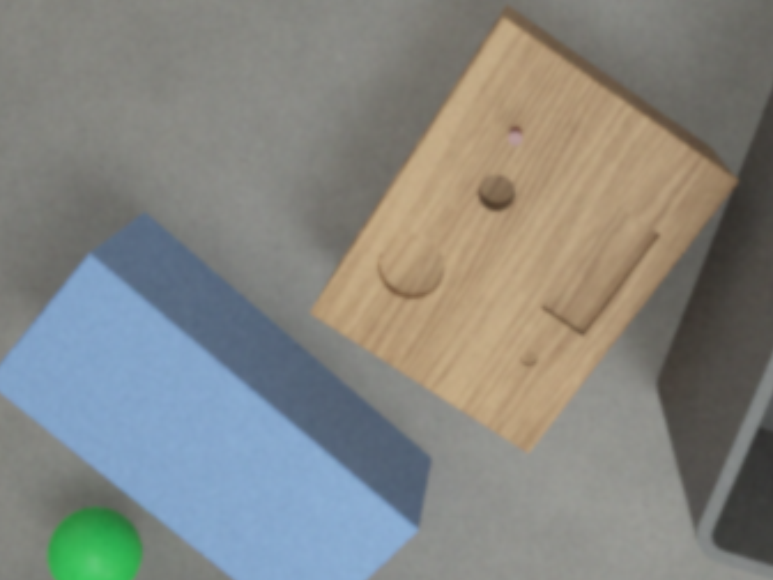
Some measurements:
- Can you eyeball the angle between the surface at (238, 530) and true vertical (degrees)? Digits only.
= 90
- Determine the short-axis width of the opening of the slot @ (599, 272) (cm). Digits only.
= 2.0
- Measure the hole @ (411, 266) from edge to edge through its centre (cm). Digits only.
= 2.5
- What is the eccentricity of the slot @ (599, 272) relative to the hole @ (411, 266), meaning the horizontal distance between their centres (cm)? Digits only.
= 7.0
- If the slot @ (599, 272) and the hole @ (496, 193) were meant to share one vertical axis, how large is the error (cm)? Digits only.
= 4.8
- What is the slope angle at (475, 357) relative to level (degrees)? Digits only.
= 0
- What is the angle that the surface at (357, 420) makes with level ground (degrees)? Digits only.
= 90
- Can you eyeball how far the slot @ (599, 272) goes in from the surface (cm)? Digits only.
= 0.7
